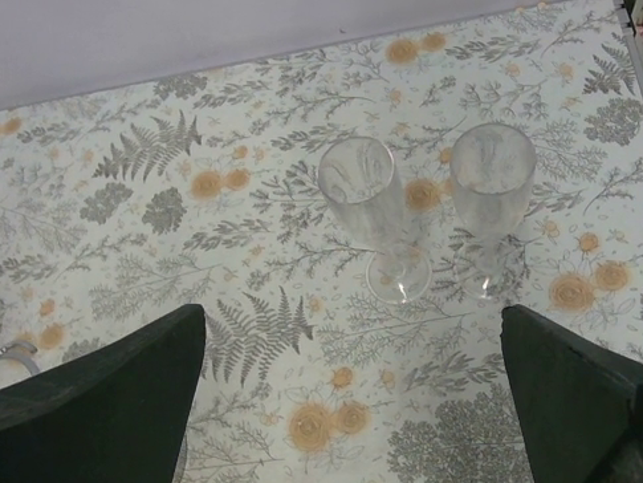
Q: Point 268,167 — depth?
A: 62.9 centimetres.
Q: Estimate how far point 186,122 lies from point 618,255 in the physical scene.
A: 53.5 centimetres.
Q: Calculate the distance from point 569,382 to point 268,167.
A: 55.5 centimetres.
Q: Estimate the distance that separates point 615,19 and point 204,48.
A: 50.9 centimetres.
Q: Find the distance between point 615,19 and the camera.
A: 57.7 centimetres.
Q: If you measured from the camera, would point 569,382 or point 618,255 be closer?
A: Point 569,382.
